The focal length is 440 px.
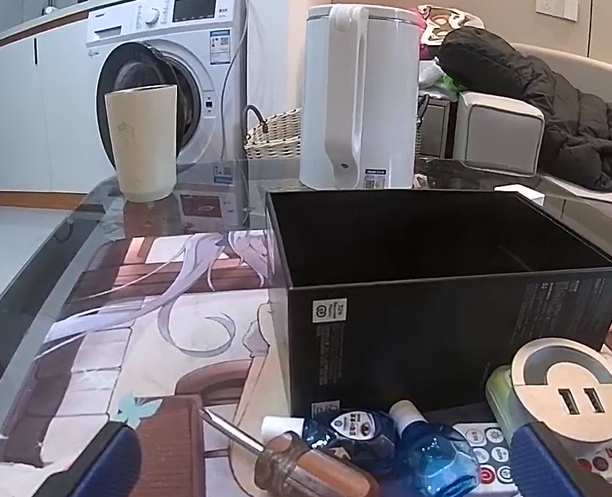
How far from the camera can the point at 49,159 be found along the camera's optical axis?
169.3 cm

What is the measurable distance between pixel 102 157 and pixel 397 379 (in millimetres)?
1699

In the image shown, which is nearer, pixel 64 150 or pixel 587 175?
pixel 587 175

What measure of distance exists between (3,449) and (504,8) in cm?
183.6

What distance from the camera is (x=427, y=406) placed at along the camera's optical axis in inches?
7.53

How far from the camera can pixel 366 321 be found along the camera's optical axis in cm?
16.4

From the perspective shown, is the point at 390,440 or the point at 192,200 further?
the point at 192,200

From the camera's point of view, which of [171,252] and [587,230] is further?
[587,230]

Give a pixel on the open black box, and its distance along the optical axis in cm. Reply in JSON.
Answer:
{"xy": [444, 280], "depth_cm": 16.3}

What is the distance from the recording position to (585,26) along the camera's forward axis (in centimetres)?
130.0

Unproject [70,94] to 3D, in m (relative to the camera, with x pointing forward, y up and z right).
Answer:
(1.507, 0.634, -0.937)

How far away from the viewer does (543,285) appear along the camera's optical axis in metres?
0.17

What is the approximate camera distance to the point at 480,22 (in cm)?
129.6

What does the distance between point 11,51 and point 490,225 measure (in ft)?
6.97

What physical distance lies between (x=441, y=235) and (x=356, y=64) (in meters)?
0.20

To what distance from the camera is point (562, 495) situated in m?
0.07

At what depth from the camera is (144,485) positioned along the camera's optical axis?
0.15m

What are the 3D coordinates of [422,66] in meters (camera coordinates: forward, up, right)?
(1.270, 0.582, 0.356)
